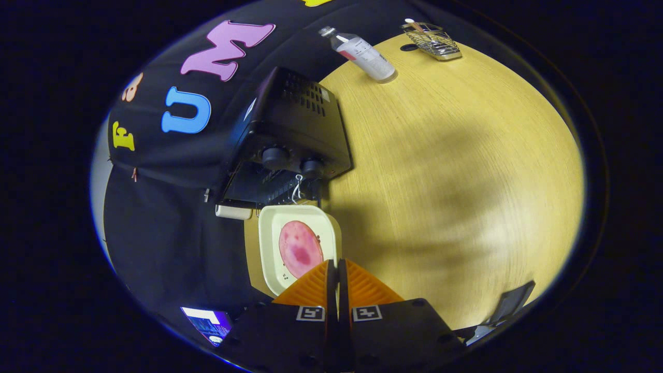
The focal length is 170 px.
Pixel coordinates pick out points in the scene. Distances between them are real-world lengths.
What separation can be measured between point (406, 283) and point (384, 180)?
187 millimetres

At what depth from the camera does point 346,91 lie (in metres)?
0.363

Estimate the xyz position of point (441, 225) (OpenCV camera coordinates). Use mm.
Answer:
(135, 47, 186)

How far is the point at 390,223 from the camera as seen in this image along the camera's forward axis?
24.2cm

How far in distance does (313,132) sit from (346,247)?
23.0 centimetres

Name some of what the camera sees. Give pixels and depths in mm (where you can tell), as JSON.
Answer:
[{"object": "wooden table", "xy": [456, 171], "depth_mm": 179}, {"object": "plastic bottle", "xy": [362, 54]}, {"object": "lit screen", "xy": [207, 321]}, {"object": "wire basket", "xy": [432, 41]}, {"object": "white square plate", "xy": [269, 243], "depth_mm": 229}, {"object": "black toaster oven", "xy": [305, 119], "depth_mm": 228}]

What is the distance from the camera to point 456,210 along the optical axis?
0.571 feet

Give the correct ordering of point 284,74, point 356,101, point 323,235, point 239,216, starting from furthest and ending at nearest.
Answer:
point 239,216
point 356,101
point 284,74
point 323,235

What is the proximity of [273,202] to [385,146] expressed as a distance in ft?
0.958

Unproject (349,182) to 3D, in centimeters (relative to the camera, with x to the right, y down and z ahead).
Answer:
(2.5, -2.4, 31.0)

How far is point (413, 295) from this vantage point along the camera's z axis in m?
0.187

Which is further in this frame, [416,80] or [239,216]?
[239,216]

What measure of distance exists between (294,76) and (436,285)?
0.475 metres

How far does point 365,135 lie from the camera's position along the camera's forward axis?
29.9cm

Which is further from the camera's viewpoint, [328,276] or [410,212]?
[410,212]

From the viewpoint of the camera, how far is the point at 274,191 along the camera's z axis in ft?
1.231

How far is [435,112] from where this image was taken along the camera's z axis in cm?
20.1

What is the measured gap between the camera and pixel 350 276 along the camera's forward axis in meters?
0.112
